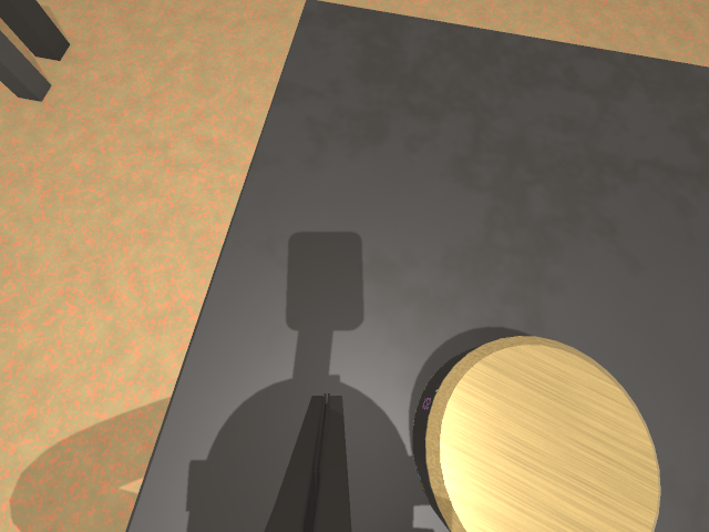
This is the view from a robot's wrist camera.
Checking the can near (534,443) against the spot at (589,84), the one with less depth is the can near (534,443).
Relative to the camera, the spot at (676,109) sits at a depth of 23 centimeters.
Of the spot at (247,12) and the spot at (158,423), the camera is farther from the spot at (247,12).
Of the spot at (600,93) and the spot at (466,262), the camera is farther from the spot at (600,93).
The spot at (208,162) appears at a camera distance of 119 centimeters.
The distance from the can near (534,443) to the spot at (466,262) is 9 centimeters.
